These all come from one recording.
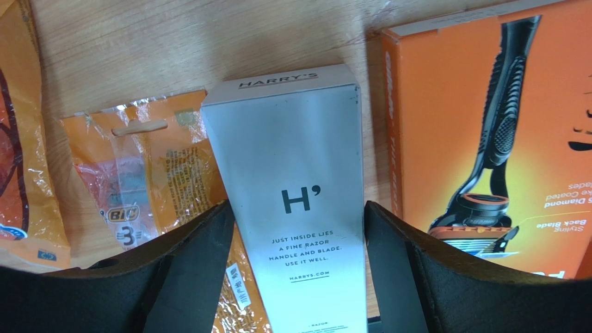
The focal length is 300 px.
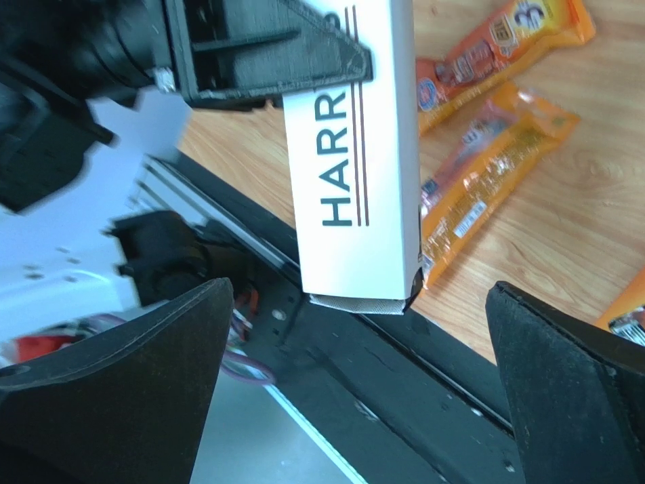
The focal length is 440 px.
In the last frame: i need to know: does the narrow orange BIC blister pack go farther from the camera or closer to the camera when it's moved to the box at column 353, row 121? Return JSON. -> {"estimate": "closer"}
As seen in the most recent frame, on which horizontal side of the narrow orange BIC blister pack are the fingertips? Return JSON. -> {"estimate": "left"}
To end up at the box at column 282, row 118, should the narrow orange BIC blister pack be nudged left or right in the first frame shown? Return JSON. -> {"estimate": "right"}
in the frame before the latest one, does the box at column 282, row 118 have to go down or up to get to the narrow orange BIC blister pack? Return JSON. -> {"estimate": "down"}
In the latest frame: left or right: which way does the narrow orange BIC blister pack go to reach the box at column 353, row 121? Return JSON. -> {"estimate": "left"}
